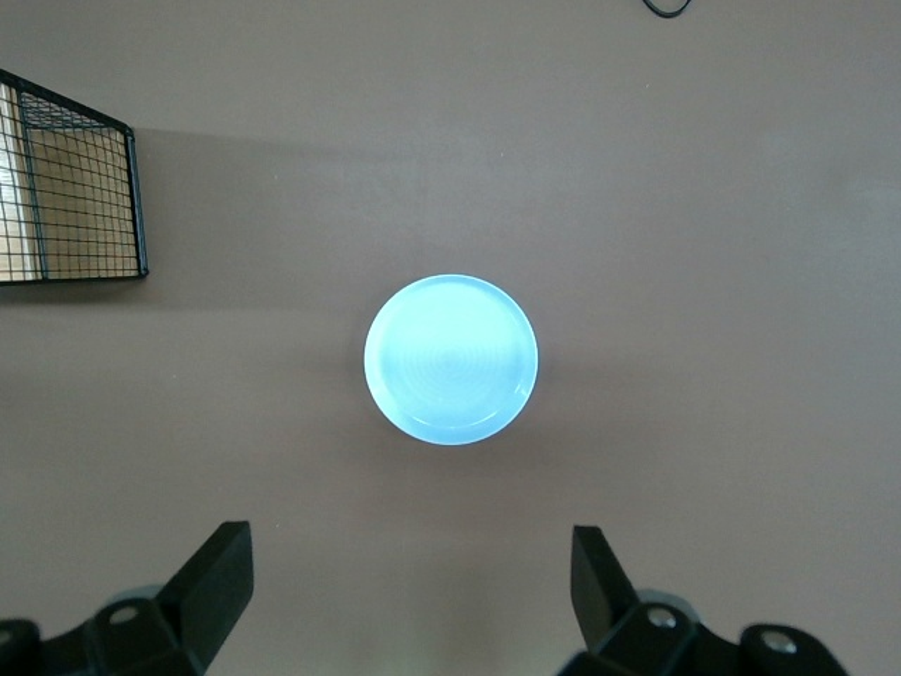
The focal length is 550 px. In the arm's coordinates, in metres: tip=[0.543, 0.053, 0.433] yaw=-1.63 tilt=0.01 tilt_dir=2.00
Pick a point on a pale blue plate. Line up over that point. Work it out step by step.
Pale blue plate: pixel (452, 348)
Spot straight below the gripper: (443, 346)
Gap right in the picture ~ 0.010 m
Gap up in the picture ~ -0.002 m
Picture right, in the arm's axes = (cos(yaw), sin(yaw)) = (cos(-1.63), sin(-1.63)) = (-0.059, -0.998)
Picture up, in the arm's axes = (-sin(yaw), cos(yaw)) = (0.998, -0.059)
Move = gap right * picture right + gap up * picture up = 0.010 * (-0.059, -0.998) + (-0.002) * (0.998, -0.059) = (-0.003, -0.010) m
Goal = tip + move = (0.543, 0.053) + (-0.003, -0.010) = (0.540, 0.043) m
Distance to move = sqrt((-0.003)**2 + (-0.010)**2) = 0.010 m
Lined up before moving (within 0.02 m)? 0.010 < 0.02, so yes
